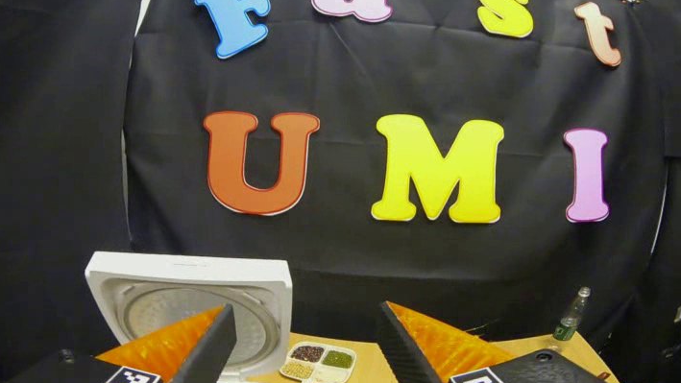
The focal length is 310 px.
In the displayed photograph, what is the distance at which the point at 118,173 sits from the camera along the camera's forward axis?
701 millimetres

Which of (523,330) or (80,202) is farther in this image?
(523,330)

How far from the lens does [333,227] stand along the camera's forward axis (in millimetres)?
778

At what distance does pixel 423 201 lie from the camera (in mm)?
754

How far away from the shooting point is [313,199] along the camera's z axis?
30.54 inches

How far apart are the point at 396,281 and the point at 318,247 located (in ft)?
0.746

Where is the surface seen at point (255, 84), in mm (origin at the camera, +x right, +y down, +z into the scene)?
(-224, -323, 751)

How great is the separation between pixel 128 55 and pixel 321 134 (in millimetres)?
647

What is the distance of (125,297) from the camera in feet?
0.838

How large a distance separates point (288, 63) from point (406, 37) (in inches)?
12.81

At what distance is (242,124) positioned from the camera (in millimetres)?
761

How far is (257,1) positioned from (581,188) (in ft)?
3.490

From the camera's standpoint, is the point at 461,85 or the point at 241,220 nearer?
the point at 461,85

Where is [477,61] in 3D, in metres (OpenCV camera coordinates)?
(0.371, -0.380, 0.685)

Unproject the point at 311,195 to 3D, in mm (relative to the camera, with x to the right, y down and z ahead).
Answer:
(-73, 11, 775)

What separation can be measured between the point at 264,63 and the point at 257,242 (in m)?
0.549

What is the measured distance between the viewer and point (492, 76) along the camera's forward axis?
685 millimetres

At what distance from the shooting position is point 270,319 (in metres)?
0.320

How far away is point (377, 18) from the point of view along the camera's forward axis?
2.266 ft

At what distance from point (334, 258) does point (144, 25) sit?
0.992 meters
